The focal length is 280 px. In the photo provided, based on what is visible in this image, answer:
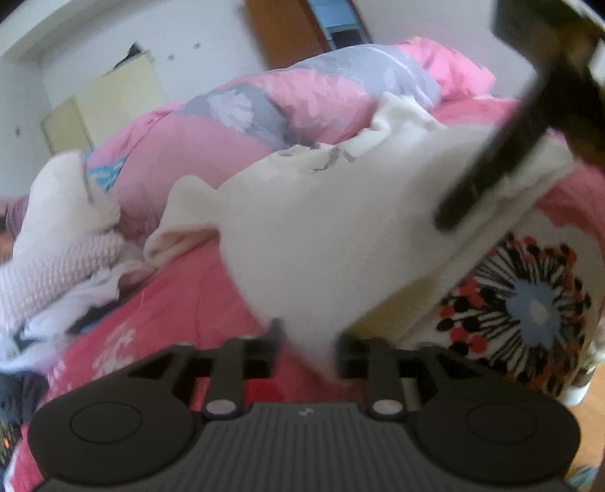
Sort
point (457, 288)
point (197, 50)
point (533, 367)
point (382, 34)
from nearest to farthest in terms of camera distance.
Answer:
point (533, 367)
point (457, 288)
point (382, 34)
point (197, 50)

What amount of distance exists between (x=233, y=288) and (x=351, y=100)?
1.888 ft

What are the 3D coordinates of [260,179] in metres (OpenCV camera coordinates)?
(-0.087, -0.159, 0.546)

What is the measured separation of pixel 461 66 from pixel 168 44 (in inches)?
102.72

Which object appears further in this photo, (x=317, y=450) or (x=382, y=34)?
(x=382, y=34)

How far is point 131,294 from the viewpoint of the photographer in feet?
1.221

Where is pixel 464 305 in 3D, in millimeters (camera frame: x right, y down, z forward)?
(93, 27, 143)

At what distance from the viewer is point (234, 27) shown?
6.653 feet

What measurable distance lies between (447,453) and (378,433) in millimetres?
16

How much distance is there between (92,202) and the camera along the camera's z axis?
1.401 ft

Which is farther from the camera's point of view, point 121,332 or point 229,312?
point 121,332

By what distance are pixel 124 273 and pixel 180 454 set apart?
0.392 metres

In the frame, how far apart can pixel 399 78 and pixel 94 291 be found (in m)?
0.841

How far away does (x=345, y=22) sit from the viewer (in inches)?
84.17

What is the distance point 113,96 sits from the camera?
62.67 inches

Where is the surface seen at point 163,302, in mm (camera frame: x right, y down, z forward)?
(-166, 52, 302)

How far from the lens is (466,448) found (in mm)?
42

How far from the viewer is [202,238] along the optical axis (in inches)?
17.12

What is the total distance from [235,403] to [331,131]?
2.305ft

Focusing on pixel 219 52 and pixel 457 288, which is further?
pixel 219 52

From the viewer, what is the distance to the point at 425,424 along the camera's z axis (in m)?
0.051

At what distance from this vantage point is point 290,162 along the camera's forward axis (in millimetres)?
576

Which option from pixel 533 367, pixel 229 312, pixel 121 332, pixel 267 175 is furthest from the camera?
pixel 267 175
